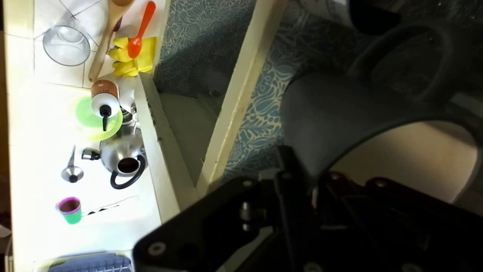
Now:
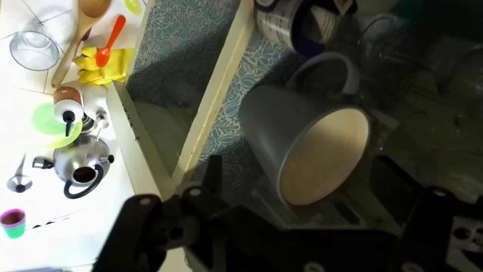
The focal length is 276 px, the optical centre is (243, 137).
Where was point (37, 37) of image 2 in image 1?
[71, 31]
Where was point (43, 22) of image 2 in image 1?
[75, 15]
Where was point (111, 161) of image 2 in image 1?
hidden
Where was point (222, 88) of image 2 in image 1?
[249, 79]
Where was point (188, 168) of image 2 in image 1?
[212, 179]
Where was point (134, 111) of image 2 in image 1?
[159, 106]
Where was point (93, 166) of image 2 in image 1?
[135, 157]
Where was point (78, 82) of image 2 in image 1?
[113, 75]
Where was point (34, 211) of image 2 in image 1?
[87, 199]
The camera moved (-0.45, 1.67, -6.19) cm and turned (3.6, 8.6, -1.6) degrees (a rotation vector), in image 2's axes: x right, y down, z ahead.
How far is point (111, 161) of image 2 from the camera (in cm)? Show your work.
In image 1: hidden, so can't triangulate
Estimated depth ≈ 103.3 cm
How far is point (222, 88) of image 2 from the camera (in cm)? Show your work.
In image 1: (249, 79)
Lens distortion: small
Corrected for the turn = (249, 79) rotated by (-3.6, -8.6, 1.6) degrees = (209, 96)
Parallax in x = 209 − 222 = -13 px
Pixels from centre = 209 − 243 = -34 px
Depth = (focal length × move right − pixels from centre × move ahead) / parallax = (276 × (-0.45) − (-34) × (-6.19)) / (-13) = (-124.2 − 210.46) / (-13) = -334.66 / (-13) = 25.7 cm
